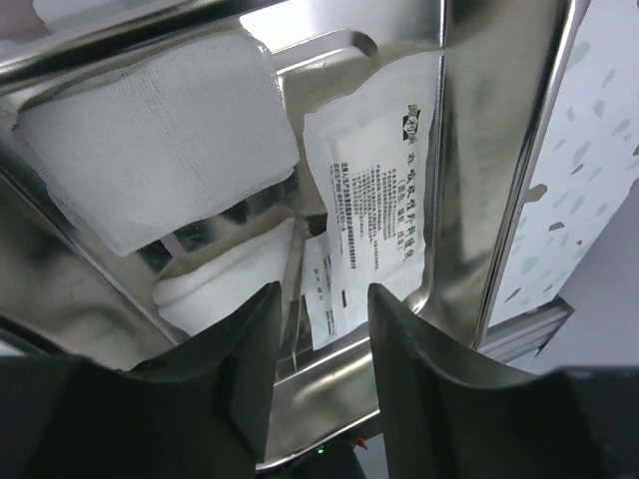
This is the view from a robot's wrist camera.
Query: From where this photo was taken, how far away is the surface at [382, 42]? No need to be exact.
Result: 13 cm.
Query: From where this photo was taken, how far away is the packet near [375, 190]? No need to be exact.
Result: 16 cm.
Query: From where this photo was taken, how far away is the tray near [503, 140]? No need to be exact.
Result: 13 cm.
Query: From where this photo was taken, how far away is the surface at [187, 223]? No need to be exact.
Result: 13 cm.
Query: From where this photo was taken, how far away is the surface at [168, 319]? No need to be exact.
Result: 17 cm.
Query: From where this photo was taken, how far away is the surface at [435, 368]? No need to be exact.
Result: 7 cm.
